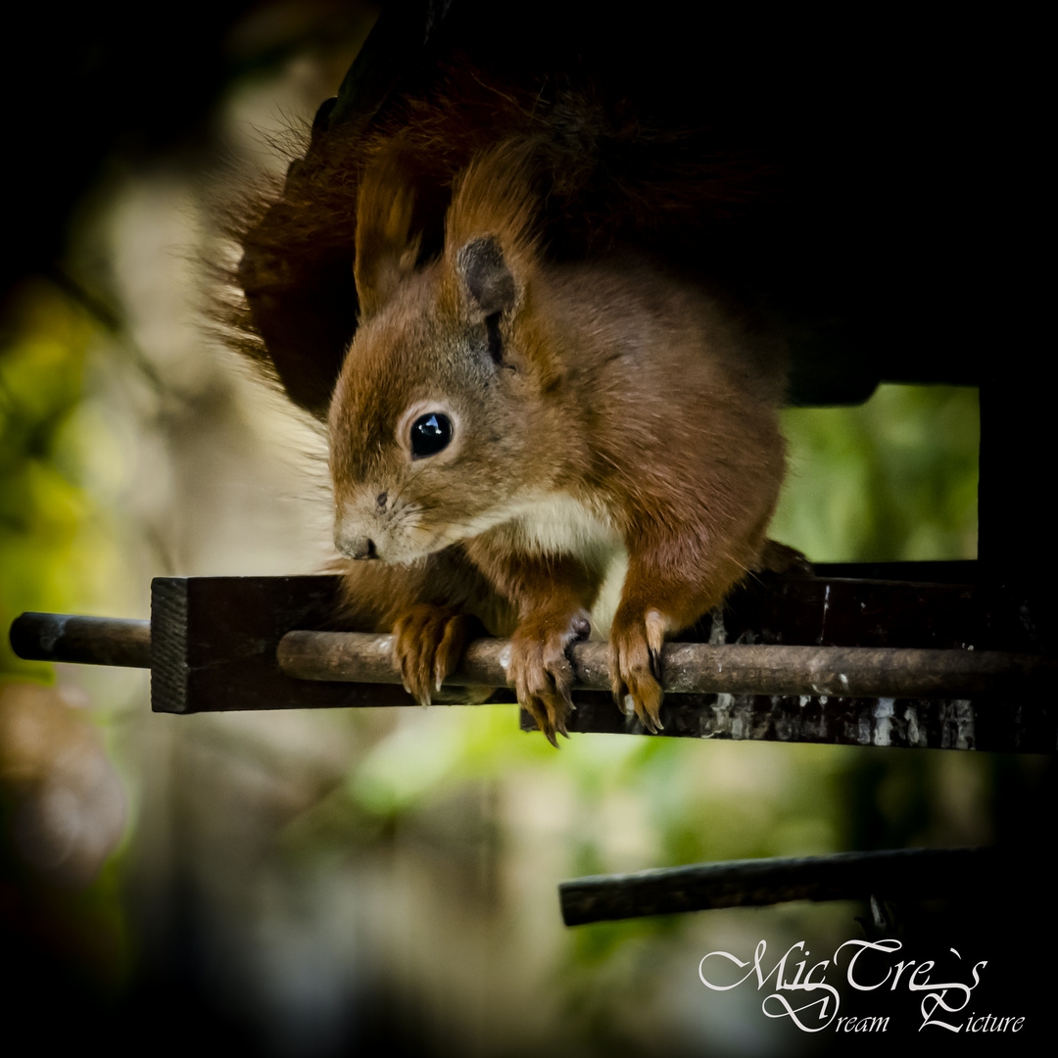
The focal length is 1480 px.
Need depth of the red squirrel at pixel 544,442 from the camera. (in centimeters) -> About 36.6 cm.
